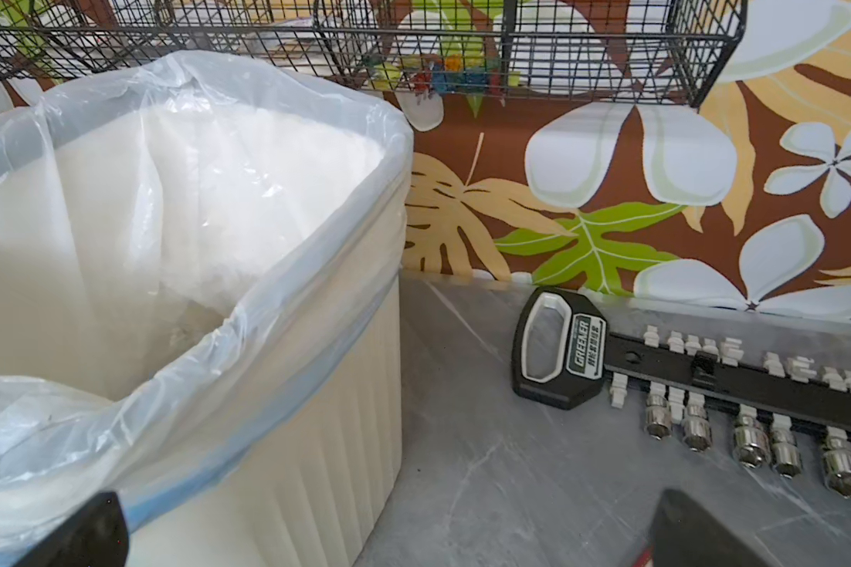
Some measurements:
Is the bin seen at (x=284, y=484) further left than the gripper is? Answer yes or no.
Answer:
yes
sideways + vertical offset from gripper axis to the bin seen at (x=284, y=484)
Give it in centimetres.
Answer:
Move the gripper 4.4 cm left and 12.8 cm down.
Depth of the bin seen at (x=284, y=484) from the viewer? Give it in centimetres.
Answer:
I'd estimate 24.8 cm.
